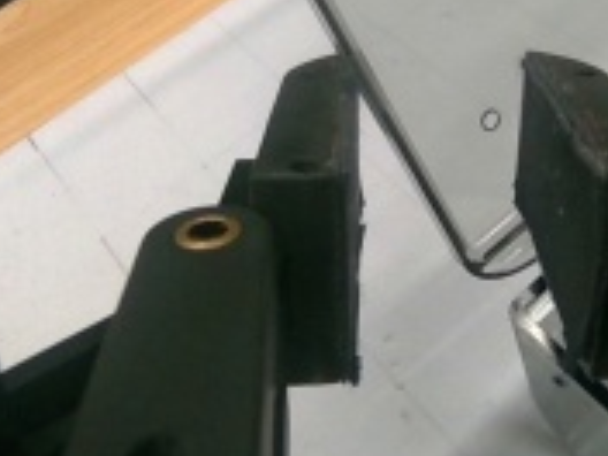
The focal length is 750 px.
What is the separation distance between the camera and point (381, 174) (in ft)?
0.578

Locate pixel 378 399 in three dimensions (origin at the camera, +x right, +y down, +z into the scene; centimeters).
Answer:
(1.5, 3.3, 14.8)

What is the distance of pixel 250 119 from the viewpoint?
7.80 inches

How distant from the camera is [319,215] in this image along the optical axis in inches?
3.24

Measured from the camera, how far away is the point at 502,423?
13.8 cm

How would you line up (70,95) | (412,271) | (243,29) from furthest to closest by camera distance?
(70,95)
(243,29)
(412,271)

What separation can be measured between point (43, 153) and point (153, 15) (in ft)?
0.253

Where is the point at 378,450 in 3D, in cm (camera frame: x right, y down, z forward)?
(1.4, 4.1, 14.3)

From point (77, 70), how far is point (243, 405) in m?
0.225

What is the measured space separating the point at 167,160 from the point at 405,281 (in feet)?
0.245

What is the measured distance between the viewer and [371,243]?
16.7cm

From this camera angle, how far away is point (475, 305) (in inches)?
5.96

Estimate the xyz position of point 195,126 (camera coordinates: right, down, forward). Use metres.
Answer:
(-0.028, -0.027, 0.203)

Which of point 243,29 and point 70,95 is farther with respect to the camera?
point 70,95

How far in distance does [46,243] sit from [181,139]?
42 millimetres

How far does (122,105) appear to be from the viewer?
8.47 inches

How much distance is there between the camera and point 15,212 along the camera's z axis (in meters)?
0.205

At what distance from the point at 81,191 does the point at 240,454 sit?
15.9cm

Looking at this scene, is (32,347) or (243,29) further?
(243,29)

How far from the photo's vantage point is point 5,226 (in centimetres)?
20.3

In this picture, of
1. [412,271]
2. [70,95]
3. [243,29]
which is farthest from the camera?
[70,95]

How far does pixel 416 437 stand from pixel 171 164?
0.316ft
